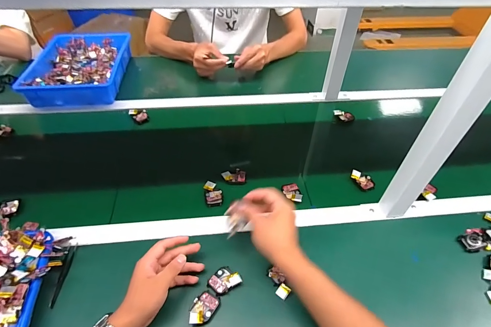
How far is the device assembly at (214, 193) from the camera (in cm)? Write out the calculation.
Endpoints: (210, 181), (210, 207)
Actual size ≈ 5.5 cm
Apparent size = 207 − 181 = 26 px
Focal length ≈ 280 px
Depth = focal length × actual size / apparent size = 280 × 5.5 / 26 = 59.2 cm
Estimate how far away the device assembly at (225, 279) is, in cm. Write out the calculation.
Endpoints: (215, 293), (237, 272)
Actual size ≈ 5.1 cm
Apparent size = √((237 − 215)² + (293 − 272)²) = 30 px
Depth = focal length × actual size / apparent size = 280 × 5.1 / 30 = 47.6 cm
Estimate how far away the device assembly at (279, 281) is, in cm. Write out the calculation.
Endpoints: (269, 267), (286, 298)
Actual size ≈ 6.0 cm
Apparent size = √((286 − 269)² + (298 − 267)²) = 35 px
Depth = focal length × actual size / apparent size = 280 × 6.0 / 35 = 48.0 cm
